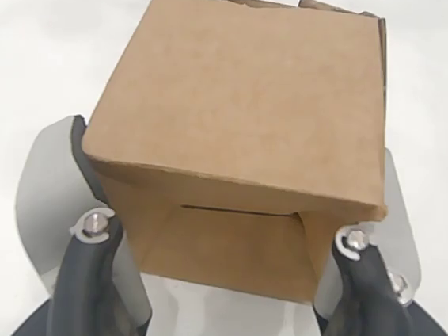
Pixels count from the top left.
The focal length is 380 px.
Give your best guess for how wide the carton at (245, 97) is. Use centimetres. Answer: About 7.9 centimetres across.
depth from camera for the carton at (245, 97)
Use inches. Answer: 4.4 inches, roughly.
